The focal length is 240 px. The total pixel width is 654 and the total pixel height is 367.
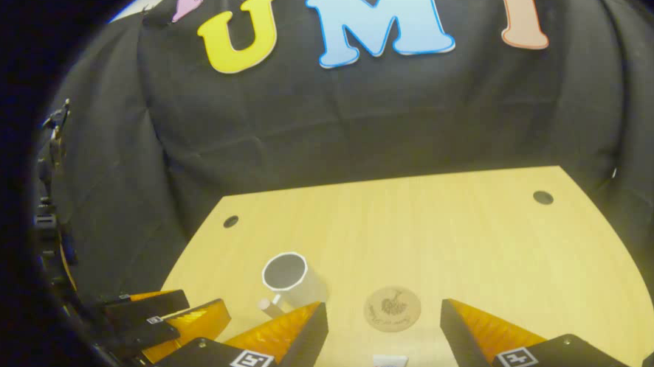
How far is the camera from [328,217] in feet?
1.917

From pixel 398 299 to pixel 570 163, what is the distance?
74.6cm

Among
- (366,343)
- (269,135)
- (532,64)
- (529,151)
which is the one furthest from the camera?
(269,135)

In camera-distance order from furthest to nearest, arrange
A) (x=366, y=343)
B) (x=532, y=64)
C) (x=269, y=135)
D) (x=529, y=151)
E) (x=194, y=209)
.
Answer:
(x=194, y=209)
(x=269, y=135)
(x=529, y=151)
(x=532, y=64)
(x=366, y=343)

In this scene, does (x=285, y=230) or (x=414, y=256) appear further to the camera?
(x=285, y=230)

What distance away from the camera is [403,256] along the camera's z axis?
40.1 centimetres

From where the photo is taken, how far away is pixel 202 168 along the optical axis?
920 millimetres

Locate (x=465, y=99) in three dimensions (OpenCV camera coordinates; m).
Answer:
(0.351, -0.269, 0.521)

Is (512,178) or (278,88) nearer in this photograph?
(512,178)

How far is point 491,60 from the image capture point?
1.431 ft

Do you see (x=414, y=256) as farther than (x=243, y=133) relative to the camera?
No

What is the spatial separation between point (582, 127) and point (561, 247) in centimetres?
51.1

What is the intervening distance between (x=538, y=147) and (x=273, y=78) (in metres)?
0.848

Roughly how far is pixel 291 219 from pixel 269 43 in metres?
0.591

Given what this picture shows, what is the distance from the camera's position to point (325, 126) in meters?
0.700

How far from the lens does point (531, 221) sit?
1.142 ft

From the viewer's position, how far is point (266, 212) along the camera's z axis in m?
0.695

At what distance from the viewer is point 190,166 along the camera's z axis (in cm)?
93.5

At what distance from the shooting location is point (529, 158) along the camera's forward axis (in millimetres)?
530

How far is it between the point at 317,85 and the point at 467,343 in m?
0.706

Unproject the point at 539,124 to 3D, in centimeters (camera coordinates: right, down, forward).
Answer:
(59.5, -21.9, 46.8)

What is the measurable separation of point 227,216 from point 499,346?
0.807 meters

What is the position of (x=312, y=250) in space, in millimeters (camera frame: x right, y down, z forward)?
(-35, 160, 493)
